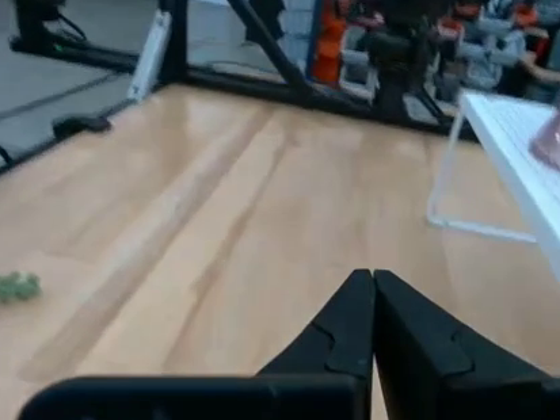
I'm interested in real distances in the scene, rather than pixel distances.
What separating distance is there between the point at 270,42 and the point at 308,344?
0.68 m

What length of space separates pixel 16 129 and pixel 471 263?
51.1 cm

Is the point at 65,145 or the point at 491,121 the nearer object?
the point at 491,121

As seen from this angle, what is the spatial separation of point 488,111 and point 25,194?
0.40 m

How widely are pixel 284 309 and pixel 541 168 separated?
191 mm

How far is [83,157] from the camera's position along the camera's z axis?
0.48 metres

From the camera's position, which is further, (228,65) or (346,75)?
(346,75)

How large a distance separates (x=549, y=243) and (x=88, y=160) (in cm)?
44.0

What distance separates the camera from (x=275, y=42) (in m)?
0.69

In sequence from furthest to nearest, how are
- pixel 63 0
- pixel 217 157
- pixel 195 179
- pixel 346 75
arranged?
pixel 346 75 > pixel 63 0 > pixel 217 157 > pixel 195 179

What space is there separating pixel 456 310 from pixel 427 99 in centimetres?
46.1

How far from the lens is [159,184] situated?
0.45 m

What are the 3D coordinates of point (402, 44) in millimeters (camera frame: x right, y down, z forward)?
(180, -245, 628)

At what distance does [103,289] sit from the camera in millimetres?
316

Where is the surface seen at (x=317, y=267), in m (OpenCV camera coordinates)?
(0.032, 0.047, 0.360)

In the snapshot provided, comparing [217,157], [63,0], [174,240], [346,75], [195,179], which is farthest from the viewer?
[346,75]

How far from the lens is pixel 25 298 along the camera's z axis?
0.986ft

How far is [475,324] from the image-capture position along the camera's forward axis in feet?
1.04

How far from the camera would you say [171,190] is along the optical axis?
442 mm

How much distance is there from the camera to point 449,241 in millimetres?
413

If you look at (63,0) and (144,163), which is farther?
(63,0)

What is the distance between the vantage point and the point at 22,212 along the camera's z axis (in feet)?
1.26

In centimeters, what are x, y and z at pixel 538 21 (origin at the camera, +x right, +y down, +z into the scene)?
(121.5, -89.0, 192.6)
